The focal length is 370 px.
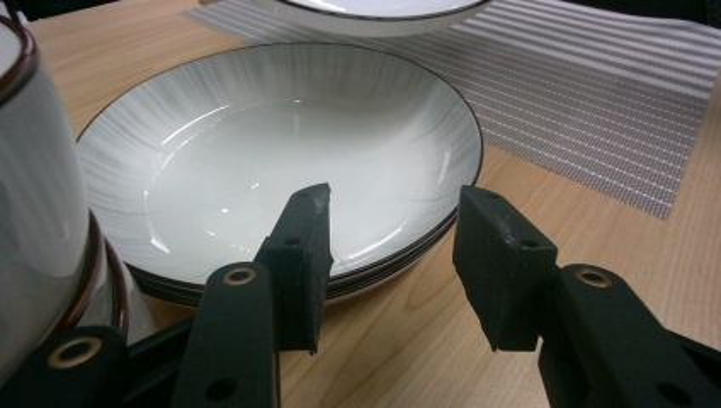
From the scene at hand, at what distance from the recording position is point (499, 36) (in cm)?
34.0

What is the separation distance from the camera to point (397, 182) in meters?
0.18

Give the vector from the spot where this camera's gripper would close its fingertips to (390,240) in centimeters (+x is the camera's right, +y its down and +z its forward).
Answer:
(0.2, 0.7, 3.7)

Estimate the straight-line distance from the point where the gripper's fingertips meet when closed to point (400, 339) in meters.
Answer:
0.05

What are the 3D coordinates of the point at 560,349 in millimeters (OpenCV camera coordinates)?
(36, 26, 67)

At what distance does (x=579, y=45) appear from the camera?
1.073 feet

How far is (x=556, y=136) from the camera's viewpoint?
0.23 m

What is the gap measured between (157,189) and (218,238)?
0.146 feet

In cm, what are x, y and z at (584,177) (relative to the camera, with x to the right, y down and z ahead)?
(12.4, -1.5, 20.4)

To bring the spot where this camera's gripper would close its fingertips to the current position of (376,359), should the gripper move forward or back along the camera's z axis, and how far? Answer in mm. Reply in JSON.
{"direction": "forward", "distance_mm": 21}

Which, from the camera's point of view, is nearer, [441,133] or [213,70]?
[441,133]

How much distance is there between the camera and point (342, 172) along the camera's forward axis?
19.0 centimetres

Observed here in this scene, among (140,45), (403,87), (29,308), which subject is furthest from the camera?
(140,45)

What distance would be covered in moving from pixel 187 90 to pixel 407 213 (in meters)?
0.15

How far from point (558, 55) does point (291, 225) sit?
0.32 metres

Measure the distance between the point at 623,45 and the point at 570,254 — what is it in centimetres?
26.9

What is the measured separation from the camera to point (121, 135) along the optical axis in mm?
178

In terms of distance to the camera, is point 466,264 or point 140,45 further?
point 140,45

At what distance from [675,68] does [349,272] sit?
0.34 meters

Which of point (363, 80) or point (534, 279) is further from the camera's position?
point (363, 80)

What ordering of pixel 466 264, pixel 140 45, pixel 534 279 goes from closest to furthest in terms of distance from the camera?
pixel 534 279
pixel 466 264
pixel 140 45

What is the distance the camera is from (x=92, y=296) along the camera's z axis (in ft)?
0.22

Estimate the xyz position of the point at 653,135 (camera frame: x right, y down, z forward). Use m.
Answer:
(0.185, -0.044, 0.232)

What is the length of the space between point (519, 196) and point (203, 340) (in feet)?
0.58

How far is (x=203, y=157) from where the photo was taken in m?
0.20

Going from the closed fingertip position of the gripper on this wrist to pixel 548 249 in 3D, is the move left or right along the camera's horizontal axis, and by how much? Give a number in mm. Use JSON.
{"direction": "right", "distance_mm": 26}

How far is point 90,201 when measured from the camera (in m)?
0.14
